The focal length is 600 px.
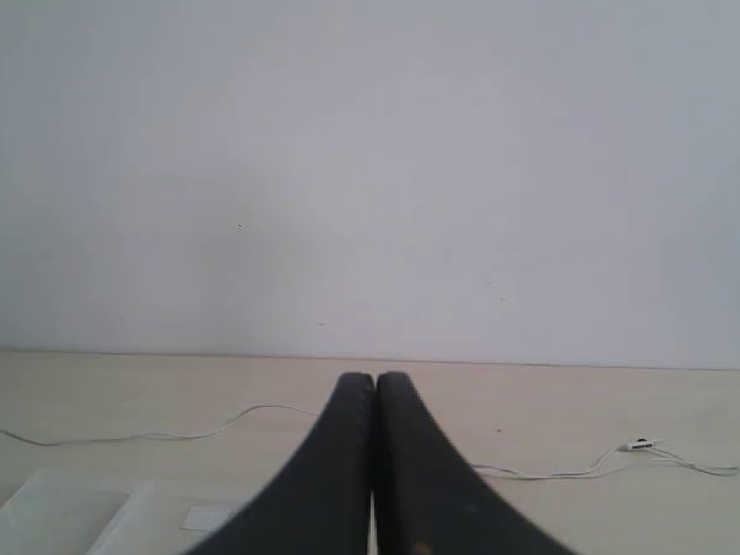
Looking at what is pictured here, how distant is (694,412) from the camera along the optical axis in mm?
608

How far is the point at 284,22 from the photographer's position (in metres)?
0.617

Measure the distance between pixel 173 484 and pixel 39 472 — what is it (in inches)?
4.65

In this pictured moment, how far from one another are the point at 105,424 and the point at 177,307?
6.93 inches

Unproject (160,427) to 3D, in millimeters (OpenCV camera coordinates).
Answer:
(-200, 143, 588)

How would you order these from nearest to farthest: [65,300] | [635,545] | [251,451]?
[635,545]
[251,451]
[65,300]

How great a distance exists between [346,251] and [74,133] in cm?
33.0

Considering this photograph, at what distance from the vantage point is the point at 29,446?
0.560m

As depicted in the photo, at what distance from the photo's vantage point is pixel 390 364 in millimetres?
710

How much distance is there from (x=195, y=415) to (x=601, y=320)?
1.466 ft

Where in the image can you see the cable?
(558, 476)

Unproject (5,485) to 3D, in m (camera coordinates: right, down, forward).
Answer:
(-0.298, 0.170, 0.507)

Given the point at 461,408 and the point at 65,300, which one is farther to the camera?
the point at 65,300

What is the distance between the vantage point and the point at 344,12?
0.607 meters

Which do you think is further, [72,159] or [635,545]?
[72,159]

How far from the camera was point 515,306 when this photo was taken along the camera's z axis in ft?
2.248

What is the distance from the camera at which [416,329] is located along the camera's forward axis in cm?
70.9

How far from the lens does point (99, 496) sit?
49.4cm
